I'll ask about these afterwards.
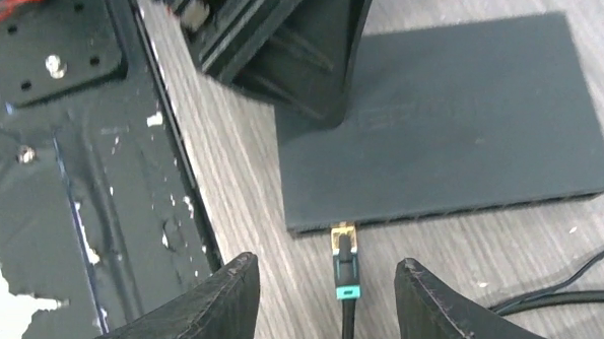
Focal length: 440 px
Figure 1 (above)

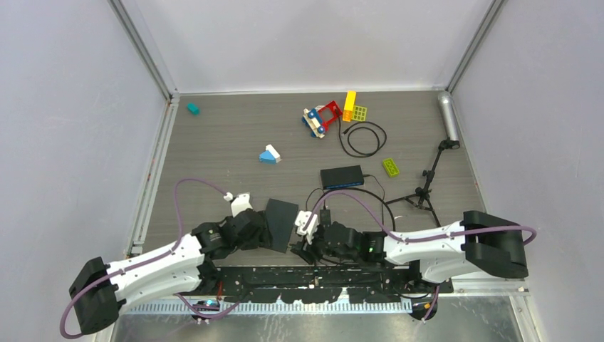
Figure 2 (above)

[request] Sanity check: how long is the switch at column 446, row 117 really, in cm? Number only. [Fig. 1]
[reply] 15.5
